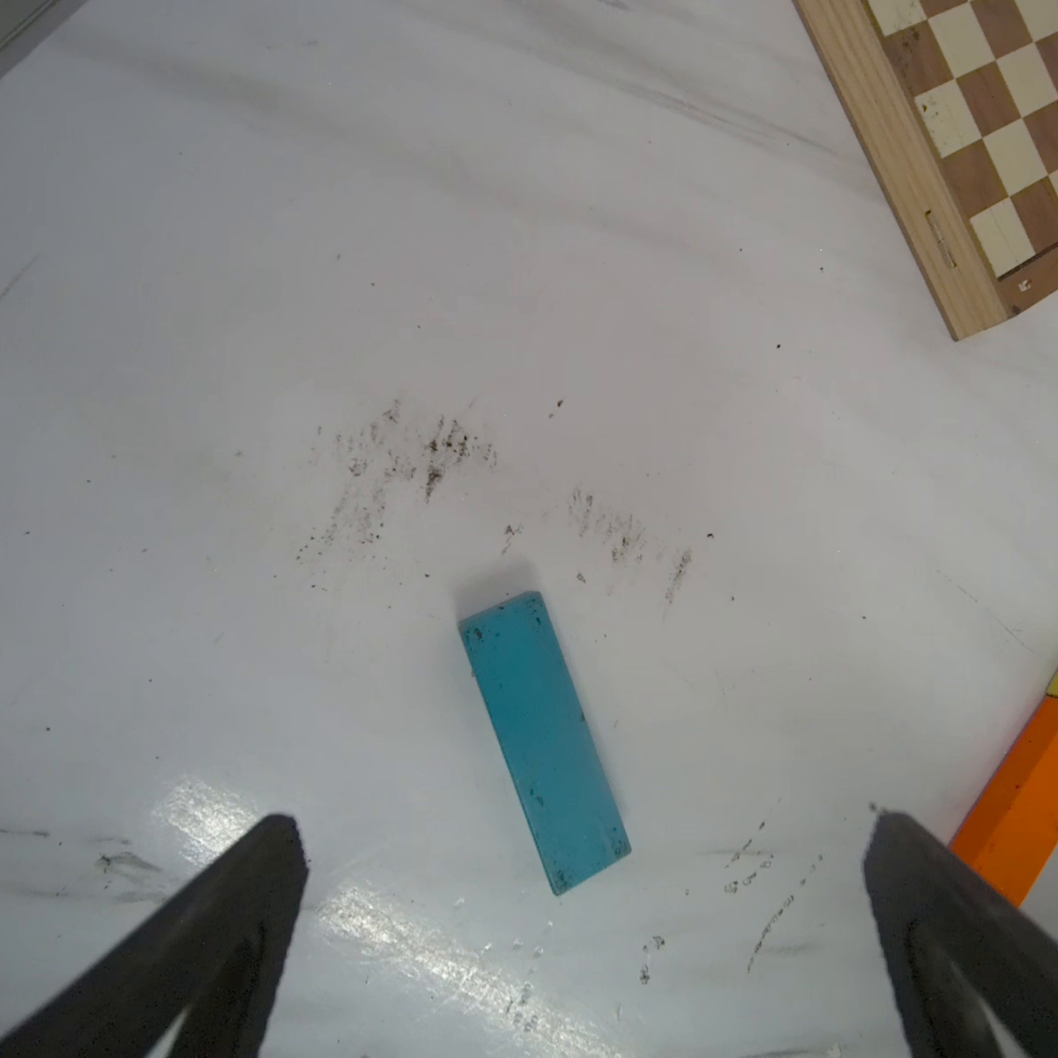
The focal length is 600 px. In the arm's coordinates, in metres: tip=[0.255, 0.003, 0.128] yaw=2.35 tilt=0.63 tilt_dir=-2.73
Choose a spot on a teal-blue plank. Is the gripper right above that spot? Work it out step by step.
Teal-blue plank: pixel (510, 641)
Going straight down, the gripper lands at: (508, 715)
Offset right in the picture ≈ 0.001 m
Offset up in the picture ≈ 0.023 m
Picture right, in the arm's axes = (cos(yaw), sin(yaw)) = (cos(2.35), sin(2.35)) = (-0.703, 0.711)
Picture up, in the arm's axes = (-sin(yaw), cos(yaw)) = (-0.711, -0.703)
Move = offset right × picture right + offset up × picture up = 0.001 × (-0.703, 0.711) + 0.023 × (-0.711, -0.703) = (-0.017, -0.015) m
New position = tip + move = (0.255, 0.003) + (-0.017, -0.015) = (0.238, -0.012) m
Length of the move = √((-0.017)² + (-0.015)²) = 0.023 m
Lined up (within 0.02 m)? 0.023 ≥ 0.02, so no
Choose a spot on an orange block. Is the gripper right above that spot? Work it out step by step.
Orange block: pixel (1039, 787)
Going straight down, the gripper lands at: (508, 715)
Offset right in the picture ≈ 0.221 m
Offset up in the picture ≈ -0.038 m
Picture right, in the arm's axes = (cos(yaw), sin(yaw)) = (cos(2.35), sin(2.35)) = (-0.703, 0.711)
Picture up, in the arm's axes = (-sin(yaw), cos(yaw)) = (-0.711, -0.703)
Move = offset right × picture right + offset up × picture up = 0.221 × (-0.703, 0.711) + (-0.038) × (-0.711, -0.703) = (-0.128, 0.184) m
New position = tip + move = (0.255, 0.003) + (-0.128, 0.184) = (0.127, 0.187) m
Length of the move = √((-0.128)² + 0.184²) = 0.224 m
Lined up (within 0.02 m)? 0.224 ≥ 0.02, so no
